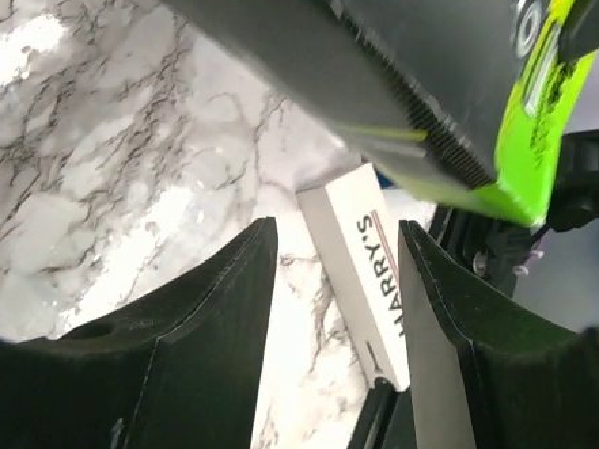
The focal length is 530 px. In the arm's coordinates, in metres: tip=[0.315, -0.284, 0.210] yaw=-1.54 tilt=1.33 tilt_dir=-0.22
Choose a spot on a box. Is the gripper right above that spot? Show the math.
Box: at (353, 232)
Going straight down, the gripper lands at: (81, 288)
Gap right in the image ≈ 0.170 m
Gap up in the image ≈ 0.053 m
Image right, in the arm's axes = (cos(yaw), sin(yaw)) = (cos(-1.54), sin(-1.54)) = (0.031, -1.000)
Image up, in the arm's axes = (-sin(yaw), cos(yaw)) = (1.000, 0.031)
Move = gap right · image right + gap up · image up = 0.170 · (0.031, -1.000) + 0.053 · (1.000, 0.031) = (0.058, -0.168) m
Target = tip + move = (0.315, -0.284) + (0.058, -0.168) = (0.373, -0.452) m
Distance to move = √(0.058² + (-0.168)²) = 0.178 m
Lined up (within 0.02 m)? 0.178 ≥ 0.02, so no
